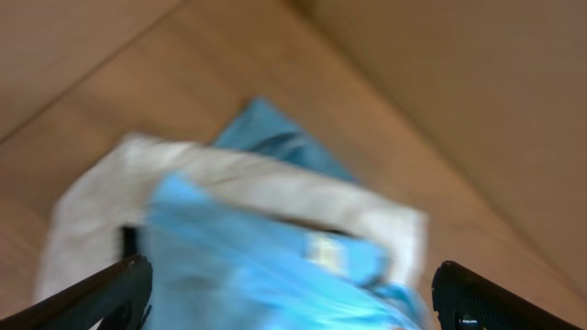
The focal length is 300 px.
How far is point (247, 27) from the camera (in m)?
0.380
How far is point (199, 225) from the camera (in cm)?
21.6
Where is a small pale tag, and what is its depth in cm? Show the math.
Pixel: (326, 251)
Endpoints: (321, 266), (335, 241)
Apparent size = √((335 − 321)² + (266 − 241)²) = 29 px
Physical size ≈ 2.0 cm
Distance from the camera = focal length × physical size / apparent size = 300 × 2.0 / 29 = 20.7 cm
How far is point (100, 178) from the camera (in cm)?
25.8
